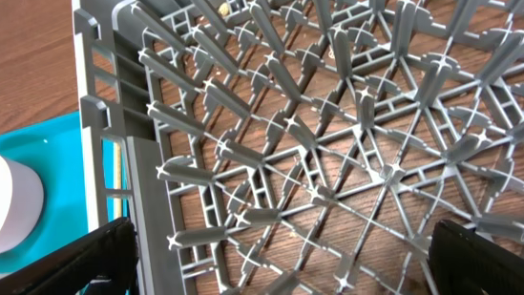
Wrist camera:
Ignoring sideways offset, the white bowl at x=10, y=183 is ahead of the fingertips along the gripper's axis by 19 cm.
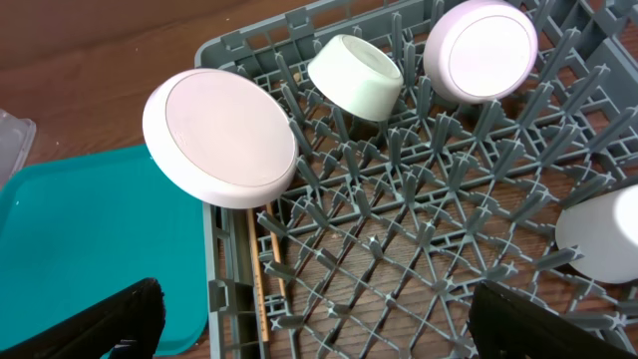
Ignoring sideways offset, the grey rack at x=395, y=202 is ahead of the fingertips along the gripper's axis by 27 cm.
